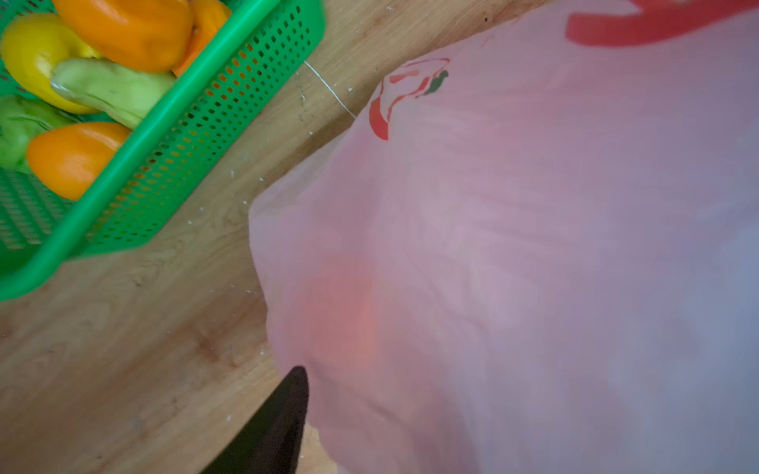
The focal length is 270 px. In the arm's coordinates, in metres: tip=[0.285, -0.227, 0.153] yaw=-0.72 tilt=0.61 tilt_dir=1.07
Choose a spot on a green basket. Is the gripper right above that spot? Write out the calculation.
Green basket: pixel (230, 91)
Spot straight below the gripper: (408, 312)
Error right in the image ≈ -0.137 m
Error up in the image ≈ 0.170 m
Image right, in the arm's axes = (cos(yaw), sin(yaw)) = (cos(-0.72), sin(-0.72)) = (0.752, -0.659)
Image up, in the arm's axes = (-sin(yaw), cos(yaw)) = (0.659, 0.752)
Move = error right × image right + error up × image up = -0.137 × (0.752, -0.659) + 0.170 × (0.659, 0.752) = (0.009, 0.218) m
New position = tip + move = (0.285, -0.227) + (0.009, 0.218) = (0.294, -0.009) m
Length of the move = √(0.009² + 0.218²) = 0.218 m
Lined up (within 0.02 m)? 0.218 ≥ 0.02, so no
